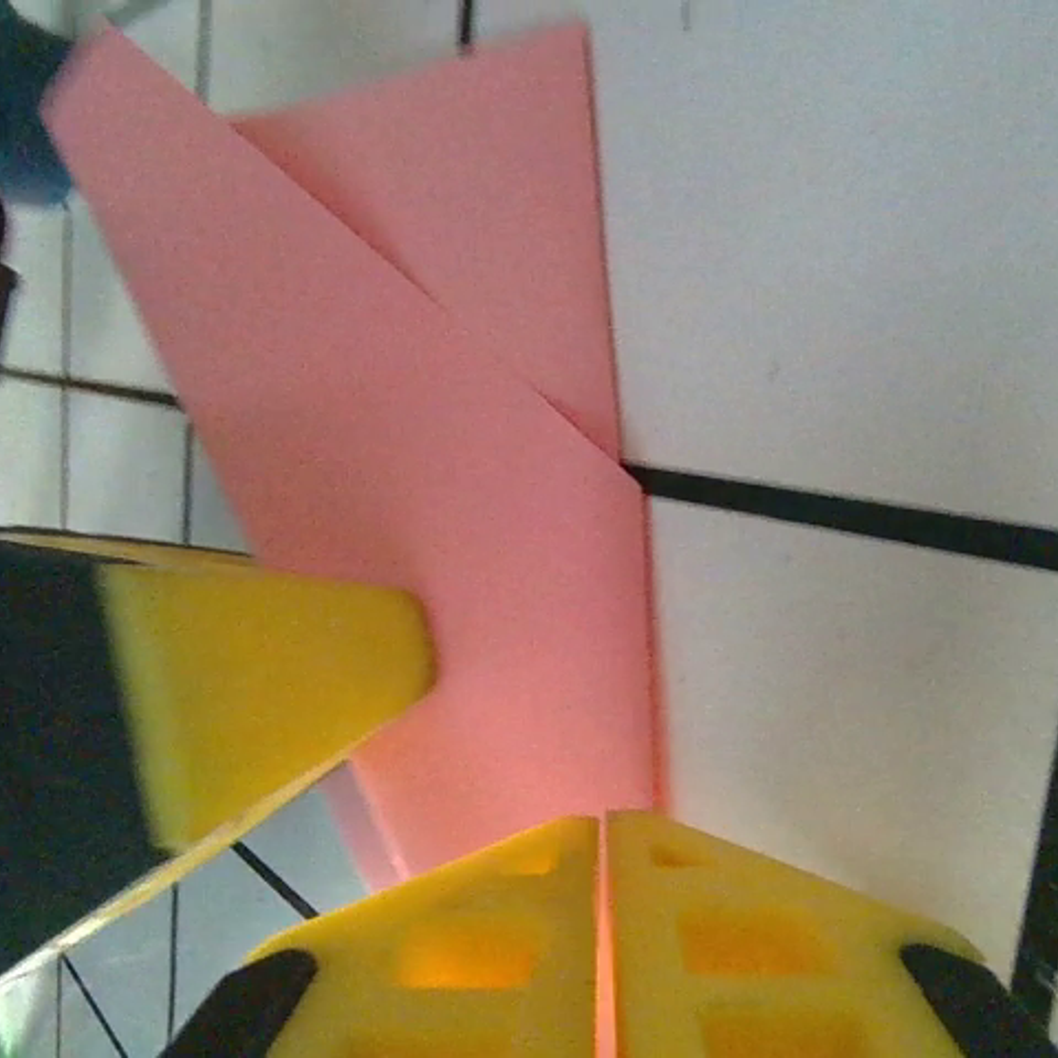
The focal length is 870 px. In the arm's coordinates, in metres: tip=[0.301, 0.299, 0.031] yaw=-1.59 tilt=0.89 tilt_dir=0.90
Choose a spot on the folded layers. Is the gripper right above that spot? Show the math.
Folded layers: pixel (437, 486)
Spot straight below the gripper: (712, 819)
Gap right in the image ~ -0.039 m
Gap up in the image ~ 0.043 m
Image right, in the arm's axes = (cos(yaw), sin(yaw)) = (cos(-1.59), sin(-1.59)) = (-0.019, -1.000)
Image up, in the arm's axes = (-sin(yaw), cos(yaw)) = (1.000, -0.019)
Move = gap right * image right + gap up * image up = -0.039 * (-0.019, -1.000) + 0.043 * (1.000, -0.019) = (0.044, 0.038) m
New position = tip + move = (0.301, 0.299) + (0.044, 0.038) = (0.345, 0.337) m
Length of the move = sqrt(0.044**2 + 0.038**2) = 0.058 m
Lined up (within 0.02 m)? 0.058 >= 0.02, so no
